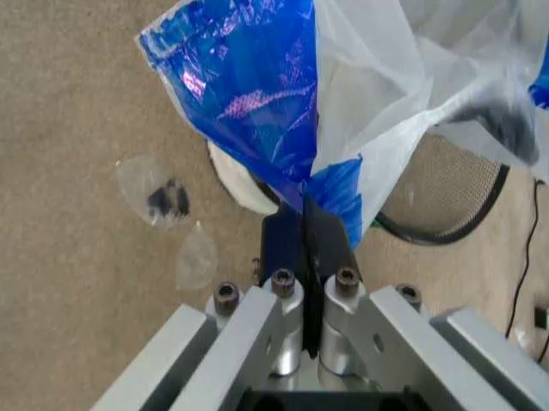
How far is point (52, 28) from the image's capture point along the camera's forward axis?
1.237 ft

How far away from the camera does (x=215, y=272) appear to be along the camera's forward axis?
0.47 metres

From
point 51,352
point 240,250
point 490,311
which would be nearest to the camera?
point 51,352

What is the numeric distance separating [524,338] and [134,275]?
117.9cm

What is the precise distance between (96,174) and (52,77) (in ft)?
0.36

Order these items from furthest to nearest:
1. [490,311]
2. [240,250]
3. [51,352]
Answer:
[490,311] → [240,250] → [51,352]

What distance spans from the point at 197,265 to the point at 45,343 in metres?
0.21

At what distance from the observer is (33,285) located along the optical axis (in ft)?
1.19

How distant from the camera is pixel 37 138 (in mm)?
368

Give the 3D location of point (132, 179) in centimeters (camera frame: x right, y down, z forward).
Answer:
(-21.4, -3.0, 41.9)

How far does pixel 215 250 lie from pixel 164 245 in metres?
0.08

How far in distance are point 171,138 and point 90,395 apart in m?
0.30

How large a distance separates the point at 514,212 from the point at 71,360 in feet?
3.94

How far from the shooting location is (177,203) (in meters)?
0.45

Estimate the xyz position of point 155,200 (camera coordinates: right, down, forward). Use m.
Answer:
(-0.185, -0.006, 0.432)

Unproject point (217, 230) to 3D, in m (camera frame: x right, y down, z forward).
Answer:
(-0.098, 0.031, 0.477)

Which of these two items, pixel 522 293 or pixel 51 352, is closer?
pixel 51 352

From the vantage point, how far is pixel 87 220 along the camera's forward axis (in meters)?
0.39

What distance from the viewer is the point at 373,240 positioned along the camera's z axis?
63.2 cm

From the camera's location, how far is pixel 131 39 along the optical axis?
16.55 inches

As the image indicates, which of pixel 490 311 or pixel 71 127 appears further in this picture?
pixel 490 311

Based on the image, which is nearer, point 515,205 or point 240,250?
point 240,250

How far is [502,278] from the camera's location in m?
0.87
